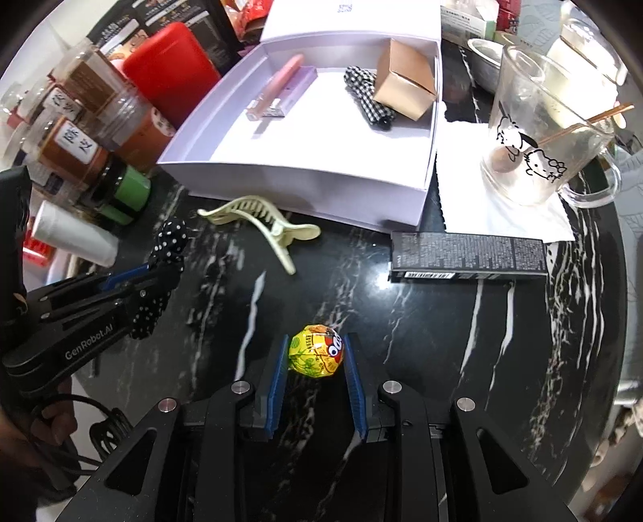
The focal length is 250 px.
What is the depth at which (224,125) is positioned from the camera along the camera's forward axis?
226 millimetres

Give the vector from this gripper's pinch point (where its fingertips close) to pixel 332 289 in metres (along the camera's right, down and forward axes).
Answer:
(0.010, -0.026, 0.036)

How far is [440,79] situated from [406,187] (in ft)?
0.388

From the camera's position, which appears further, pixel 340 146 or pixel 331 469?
pixel 340 146

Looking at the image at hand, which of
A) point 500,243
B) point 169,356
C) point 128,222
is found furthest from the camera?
point 128,222

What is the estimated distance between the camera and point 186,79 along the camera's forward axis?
0.202 metres

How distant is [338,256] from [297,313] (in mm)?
48

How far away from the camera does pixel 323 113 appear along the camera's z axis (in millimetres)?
208

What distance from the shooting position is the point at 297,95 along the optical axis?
0.718 feet

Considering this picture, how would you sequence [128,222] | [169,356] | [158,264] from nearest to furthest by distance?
[158,264], [169,356], [128,222]

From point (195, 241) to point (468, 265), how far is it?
0.720 feet

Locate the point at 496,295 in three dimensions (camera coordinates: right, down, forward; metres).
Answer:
(0.123, 0.015, 0.136)

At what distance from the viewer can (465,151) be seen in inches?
6.41

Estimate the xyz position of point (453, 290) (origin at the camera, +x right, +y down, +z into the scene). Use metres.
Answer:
(0.090, 0.011, 0.145)

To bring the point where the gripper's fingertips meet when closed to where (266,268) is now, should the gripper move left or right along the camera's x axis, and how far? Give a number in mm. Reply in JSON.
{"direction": "left", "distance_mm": 38}

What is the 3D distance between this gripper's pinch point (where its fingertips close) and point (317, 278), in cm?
5.3

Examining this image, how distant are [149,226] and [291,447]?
0.266 metres

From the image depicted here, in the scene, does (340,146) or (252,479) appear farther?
(340,146)

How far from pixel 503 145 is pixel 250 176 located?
17.4 centimetres

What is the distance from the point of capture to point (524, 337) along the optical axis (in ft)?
0.401

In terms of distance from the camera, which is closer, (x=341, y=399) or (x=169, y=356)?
(x=341, y=399)

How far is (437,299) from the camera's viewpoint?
147 millimetres

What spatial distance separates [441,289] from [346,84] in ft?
0.771

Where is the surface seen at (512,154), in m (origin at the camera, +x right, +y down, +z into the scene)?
(0.125, -0.076, 0.107)

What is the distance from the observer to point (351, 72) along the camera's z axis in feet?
0.610

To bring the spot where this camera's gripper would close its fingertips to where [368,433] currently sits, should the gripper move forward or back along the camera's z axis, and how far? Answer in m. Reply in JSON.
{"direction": "back", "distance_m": 0.069}

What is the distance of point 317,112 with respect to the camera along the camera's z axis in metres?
0.210
